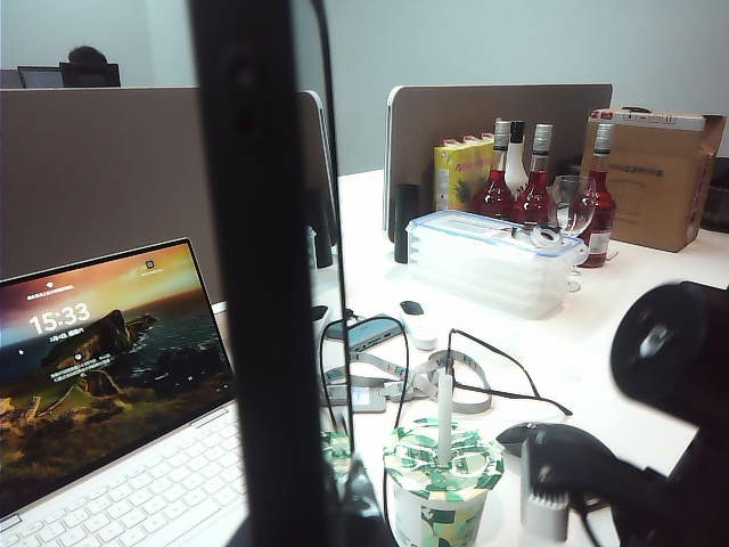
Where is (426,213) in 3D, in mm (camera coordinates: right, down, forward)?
(115, -135, 1137)

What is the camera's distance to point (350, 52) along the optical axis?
8.906 feet

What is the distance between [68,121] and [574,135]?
1411 millimetres

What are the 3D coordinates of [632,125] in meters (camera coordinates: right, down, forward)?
(0.572, -0.330, 1.151)

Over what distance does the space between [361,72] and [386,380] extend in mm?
2387

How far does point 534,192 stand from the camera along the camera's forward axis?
3.330 ft

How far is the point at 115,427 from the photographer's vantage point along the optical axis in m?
0.512

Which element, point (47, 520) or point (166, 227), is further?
point (166, 227)

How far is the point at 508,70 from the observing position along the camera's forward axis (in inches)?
87.71

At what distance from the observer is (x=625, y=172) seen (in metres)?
1.189

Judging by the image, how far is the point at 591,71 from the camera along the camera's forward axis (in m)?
2.026

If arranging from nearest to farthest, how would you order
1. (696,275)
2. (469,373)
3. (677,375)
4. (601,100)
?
(677,375) < (469,373) < (696,275) < (601,100)

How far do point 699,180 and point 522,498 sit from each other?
1127mm

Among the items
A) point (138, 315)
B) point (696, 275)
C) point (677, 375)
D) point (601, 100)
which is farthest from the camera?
point (601, 100)

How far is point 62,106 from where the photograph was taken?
23.18 inches

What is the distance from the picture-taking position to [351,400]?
1.987ft

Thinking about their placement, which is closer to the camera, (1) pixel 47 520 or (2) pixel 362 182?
(1) pixel 47 520

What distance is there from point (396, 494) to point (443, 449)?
0.048 m

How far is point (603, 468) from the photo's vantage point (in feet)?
0.935

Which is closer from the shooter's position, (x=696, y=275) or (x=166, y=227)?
(x=166, y=227)

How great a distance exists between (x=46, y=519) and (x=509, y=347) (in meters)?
0.576

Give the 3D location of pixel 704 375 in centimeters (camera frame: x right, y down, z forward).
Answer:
(14.5, 4.4, 22.8)

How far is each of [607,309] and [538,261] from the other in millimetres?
189
